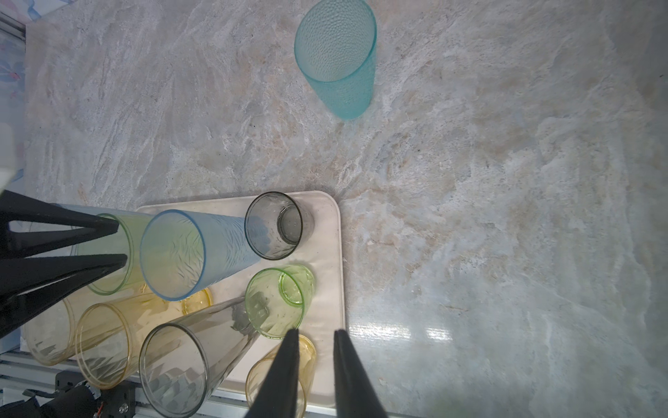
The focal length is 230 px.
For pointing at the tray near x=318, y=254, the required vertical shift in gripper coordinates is down.
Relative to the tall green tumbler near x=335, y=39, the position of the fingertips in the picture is lower.
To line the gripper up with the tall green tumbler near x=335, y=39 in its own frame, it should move 1.3 centimetres to the right and 12.3 centimetres up.
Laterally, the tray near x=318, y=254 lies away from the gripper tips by 0.4 centimetres to the left.
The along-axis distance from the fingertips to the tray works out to 20.9 centimetres.
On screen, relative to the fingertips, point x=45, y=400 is lower.
